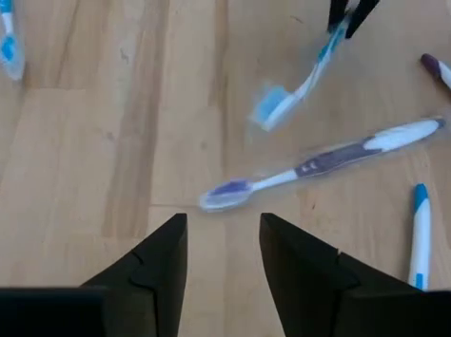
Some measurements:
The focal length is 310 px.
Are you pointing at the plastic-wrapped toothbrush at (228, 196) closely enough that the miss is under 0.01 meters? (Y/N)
N
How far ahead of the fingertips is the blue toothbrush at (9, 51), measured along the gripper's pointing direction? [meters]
Still 0.119 meters.
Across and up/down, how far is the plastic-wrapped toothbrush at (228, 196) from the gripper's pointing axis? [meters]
Move the gripper 0.011 meters right and 0.025 meters down.
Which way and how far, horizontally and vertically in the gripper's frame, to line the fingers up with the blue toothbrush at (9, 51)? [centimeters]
Aligning the claw with the blue toothbrush at (9, 51) in the gripper's frame takes 13.2 centimeters left and 6.0 centimeters up.
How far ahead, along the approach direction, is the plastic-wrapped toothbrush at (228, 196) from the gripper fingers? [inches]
Looks like 3.1 inches.
